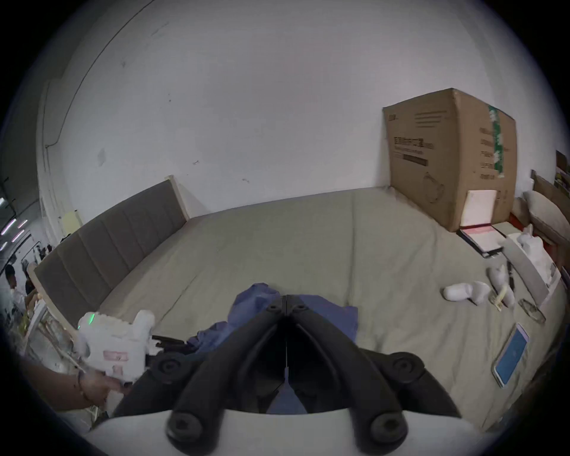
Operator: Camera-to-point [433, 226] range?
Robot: 47 centimeters
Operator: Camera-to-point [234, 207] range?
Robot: 115 centimeters
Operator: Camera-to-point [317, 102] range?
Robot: 78 centimeters
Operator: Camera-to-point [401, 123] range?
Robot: 60 centimeters
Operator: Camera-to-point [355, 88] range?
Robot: 70 centimeters
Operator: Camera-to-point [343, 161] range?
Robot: 93 centimeters
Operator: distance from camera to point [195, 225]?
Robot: 102 centimeters
